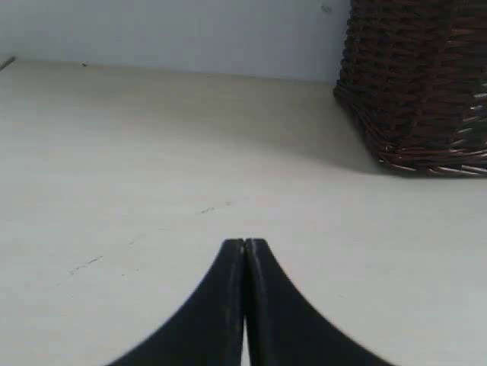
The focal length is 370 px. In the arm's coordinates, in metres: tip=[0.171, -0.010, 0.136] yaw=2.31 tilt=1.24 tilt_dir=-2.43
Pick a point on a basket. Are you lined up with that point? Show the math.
Basket: pixel (418, 85)
Where the gripper would land if lowered straight down: below the picture
Gap right in the picture ≈ 0.194 m
Gap up in the picture ≈ 0.298 m
Picture right, in the arm's axes = (cos(yaw), sin(yaw)) = (cos(2.31), sin(2.31)) = (-0.674, 0.739)
Picture up, in the arm's axes = (-sin(yaw), cos(yaw)) = (-0.739, -0.674)
Move = gap right × picture right + gap up × picture up = 0.194 × (-0.674, 0.739) + 0.298 × (-0.739, -0.674) = (-0.351, -0.057) m
Goal = tip + move = (0.171, -0.010) + (-0.351, -0.057) = (-0.180, -0.067) m
Length of the move = √((-0.351)² + (-0.057)²) = 0.356 m
Lined up (within 0.02 m)? 0.356 ≥ 0.02, so no
